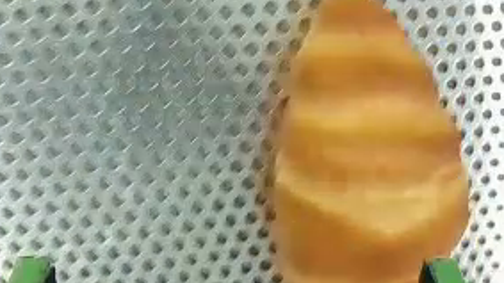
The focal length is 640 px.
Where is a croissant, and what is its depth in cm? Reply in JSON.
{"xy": [369, 178], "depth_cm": 19.1}
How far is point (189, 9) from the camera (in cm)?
21.8
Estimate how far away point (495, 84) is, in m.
0.241
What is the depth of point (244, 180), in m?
0.237
